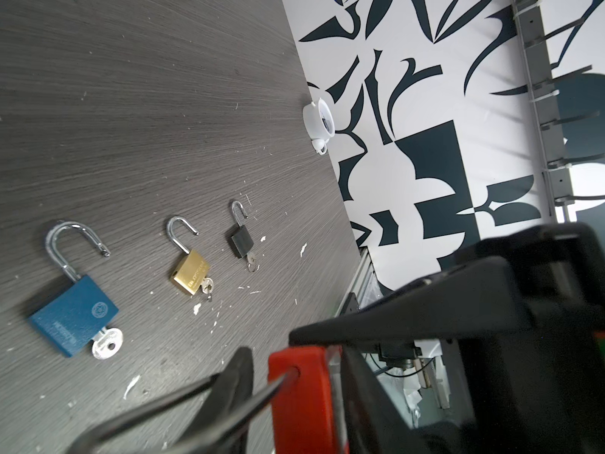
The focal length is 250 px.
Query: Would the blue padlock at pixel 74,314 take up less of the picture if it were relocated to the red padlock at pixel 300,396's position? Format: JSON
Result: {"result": "no"}
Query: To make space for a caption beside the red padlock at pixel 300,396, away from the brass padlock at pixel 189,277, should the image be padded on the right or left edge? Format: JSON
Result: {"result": "right"}
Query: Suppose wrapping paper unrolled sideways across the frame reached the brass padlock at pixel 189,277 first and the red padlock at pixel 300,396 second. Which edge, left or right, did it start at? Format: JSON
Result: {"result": "left"}
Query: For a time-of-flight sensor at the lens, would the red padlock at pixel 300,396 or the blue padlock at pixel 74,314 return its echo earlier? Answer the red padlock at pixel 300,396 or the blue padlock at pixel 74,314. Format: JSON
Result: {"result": "the red padlock"}
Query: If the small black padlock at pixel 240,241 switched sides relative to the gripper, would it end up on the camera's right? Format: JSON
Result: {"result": "yes"}
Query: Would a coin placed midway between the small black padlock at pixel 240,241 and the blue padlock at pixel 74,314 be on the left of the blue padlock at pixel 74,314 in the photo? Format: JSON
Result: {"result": "no"}
